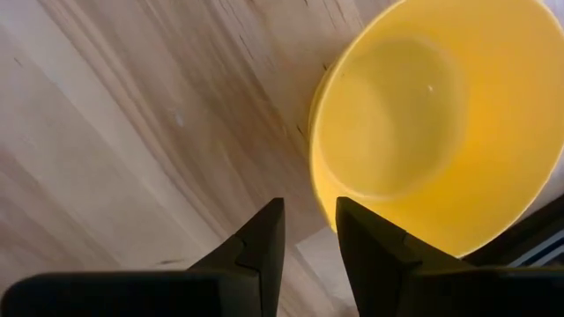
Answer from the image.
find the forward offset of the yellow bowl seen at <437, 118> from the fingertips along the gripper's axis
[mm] 71 millimetres
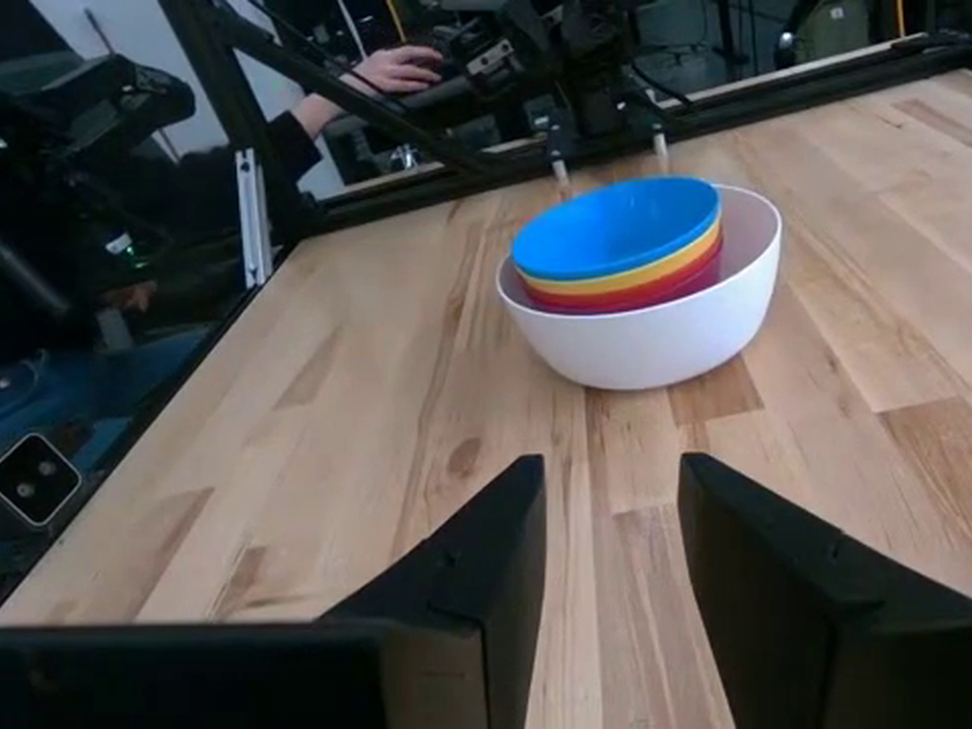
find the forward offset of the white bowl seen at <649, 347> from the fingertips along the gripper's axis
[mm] 211 millimetres
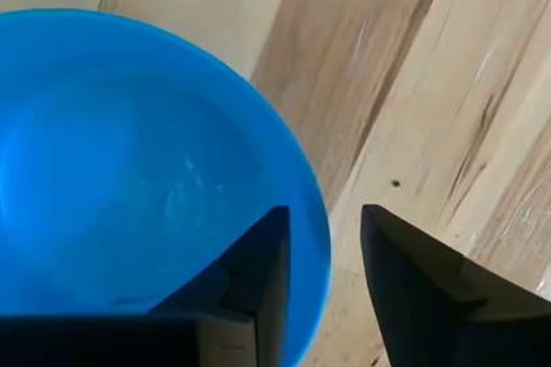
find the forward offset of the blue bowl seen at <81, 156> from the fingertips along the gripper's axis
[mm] 41 millimetres
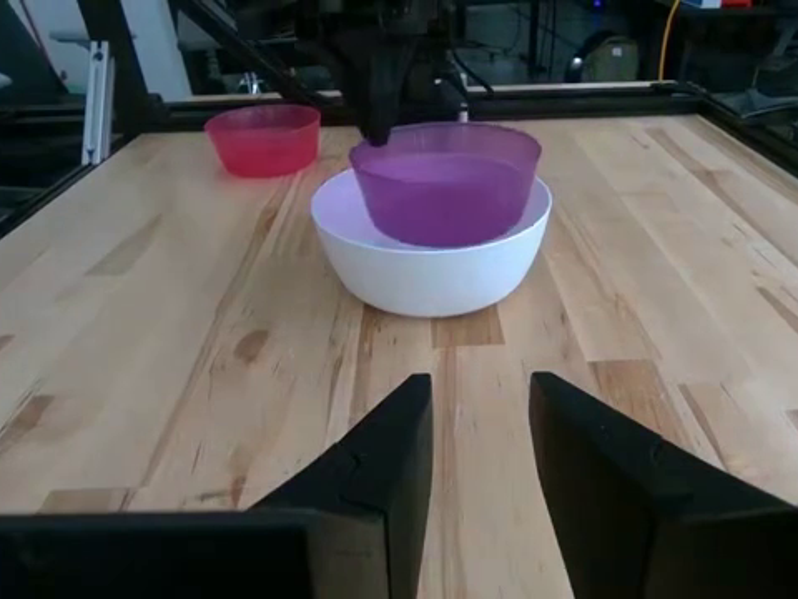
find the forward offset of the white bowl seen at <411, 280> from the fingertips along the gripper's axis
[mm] 211 millimetres
